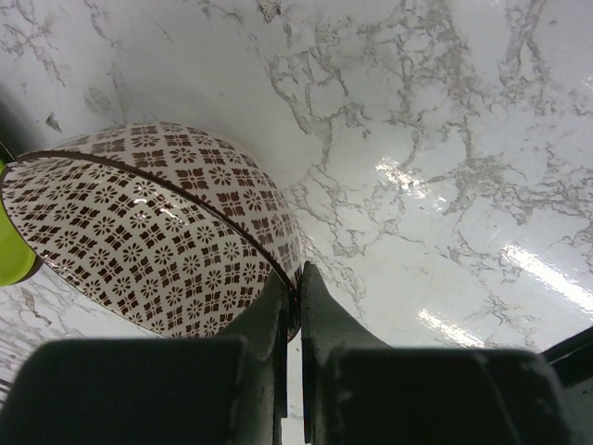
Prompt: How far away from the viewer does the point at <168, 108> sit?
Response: about 16.8 centimetres

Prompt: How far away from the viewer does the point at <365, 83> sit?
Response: about 14.7 centimetres

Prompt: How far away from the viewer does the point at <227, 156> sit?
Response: about 11.8 centimetres

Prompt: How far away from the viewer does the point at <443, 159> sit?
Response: about 15.9 centimetres

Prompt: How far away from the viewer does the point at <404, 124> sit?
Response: about 15.4 centimetres

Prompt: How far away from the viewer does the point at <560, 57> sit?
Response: about 13.0 centimetres

